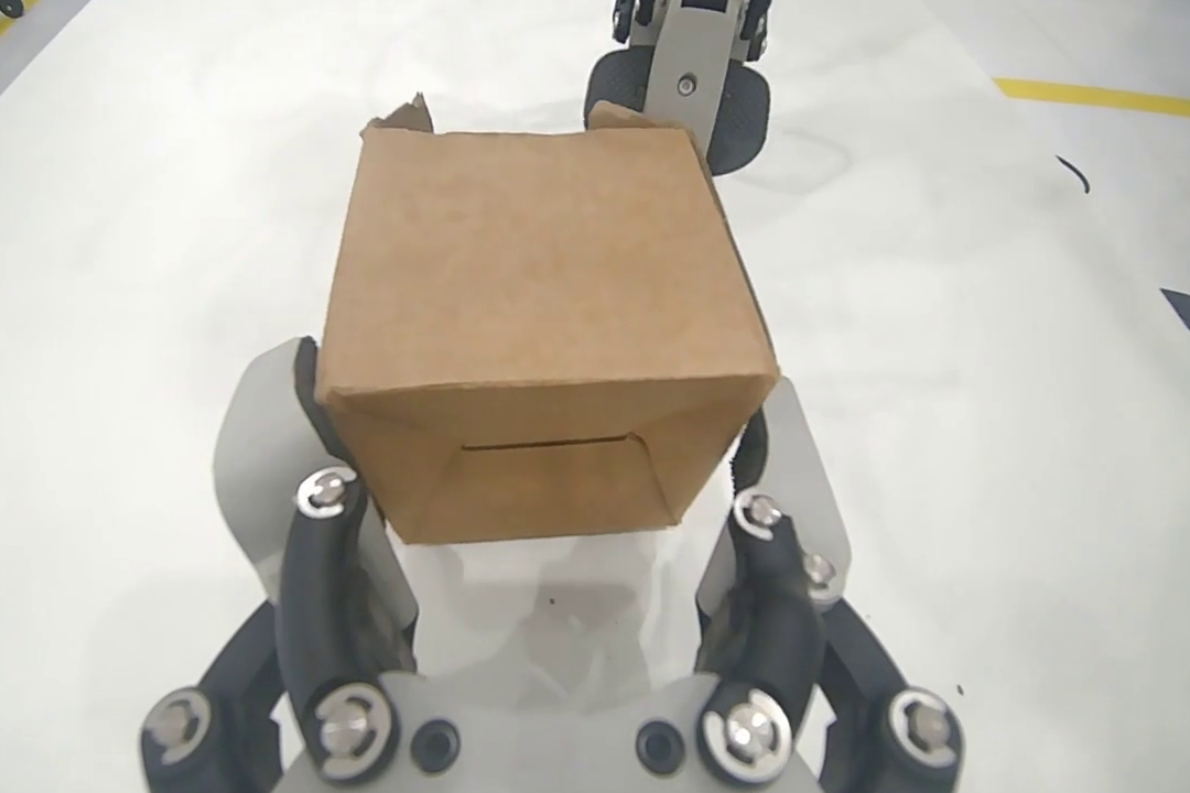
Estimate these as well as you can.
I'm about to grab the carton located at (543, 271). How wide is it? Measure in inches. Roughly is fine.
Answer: 3 in
